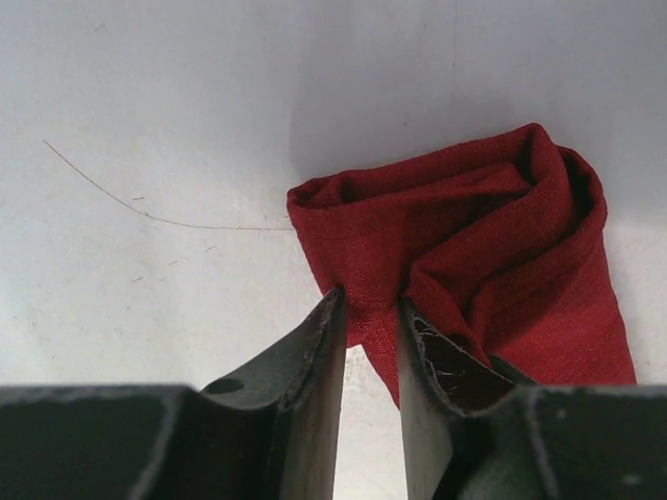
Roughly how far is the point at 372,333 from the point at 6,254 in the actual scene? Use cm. Estimated: 13.6 centimeters.
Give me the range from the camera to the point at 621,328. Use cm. The depth is 16.0 centimeters.
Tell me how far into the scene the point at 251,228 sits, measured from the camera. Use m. Close to 0.159 meters.
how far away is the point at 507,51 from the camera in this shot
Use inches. The depth is 4.5 inches.
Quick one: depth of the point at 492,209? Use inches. 5.0 inches, roughly.
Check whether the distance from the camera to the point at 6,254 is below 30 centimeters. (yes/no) yes
